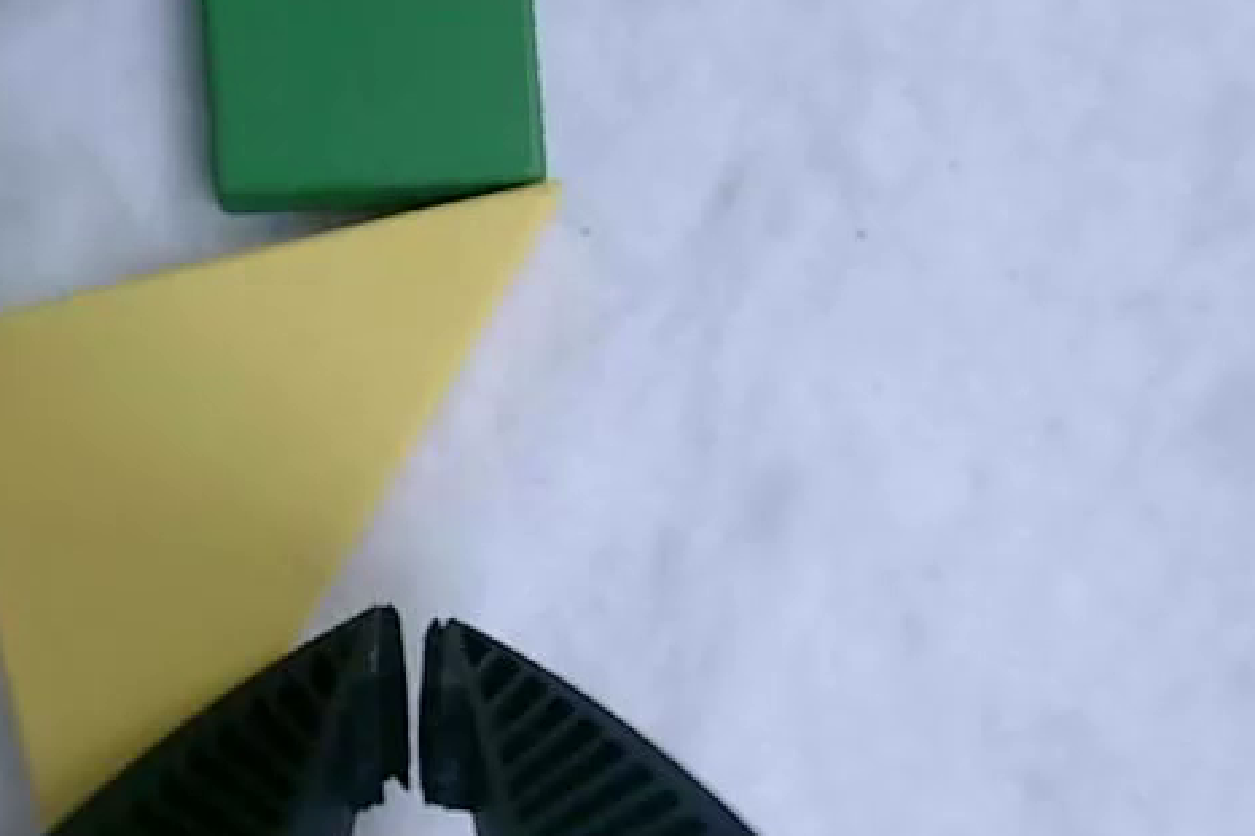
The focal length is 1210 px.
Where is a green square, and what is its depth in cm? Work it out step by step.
Location: (372, 30)
Edges: (202, 41), (532, 19)
Size in pixels = √((532 - 202)² + (41 - 19)²) = 331 px
Actual size ≈ 3.7 cm
Depth = focal length · actual size / size in pixels = 1210 · 3.7 / 331 = 13.5 cm
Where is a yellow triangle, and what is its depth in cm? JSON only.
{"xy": [194, 474], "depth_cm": 13.2}
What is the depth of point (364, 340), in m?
0.135
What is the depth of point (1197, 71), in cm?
14.8
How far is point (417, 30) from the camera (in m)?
0.135
